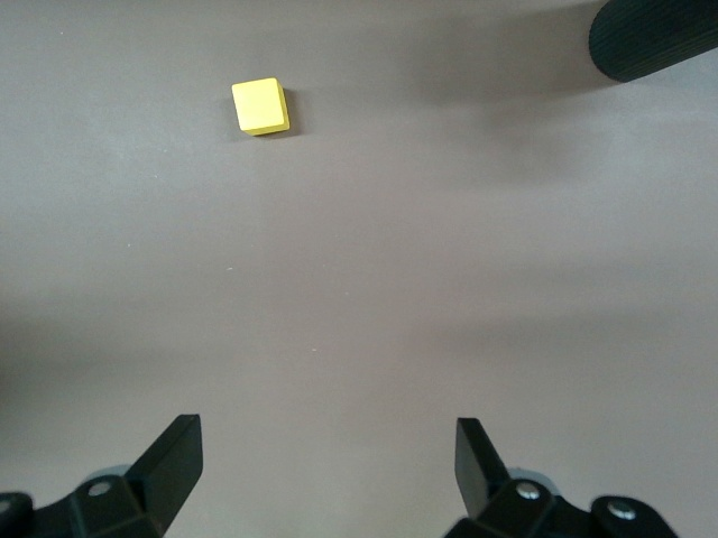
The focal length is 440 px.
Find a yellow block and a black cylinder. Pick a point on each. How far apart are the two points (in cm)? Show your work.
Yellow block: pixel (258, 105), depth ≈ 46.3 cm
Black cylinder: pixel (657, 35), depth ≈ 37.7 cm
Offset in the image plane ≈ 37.1 cm
Depth offset = 46.3 - 37.7 = 8.6 cm
Distance = sqrt(offset in the image plane^2 + depth offset^2) = sqrt(37.1^2 + 8.6^2) = 38.1 cm
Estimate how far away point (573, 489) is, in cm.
61.4
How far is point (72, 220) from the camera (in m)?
0.543
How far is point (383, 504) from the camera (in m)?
0.624
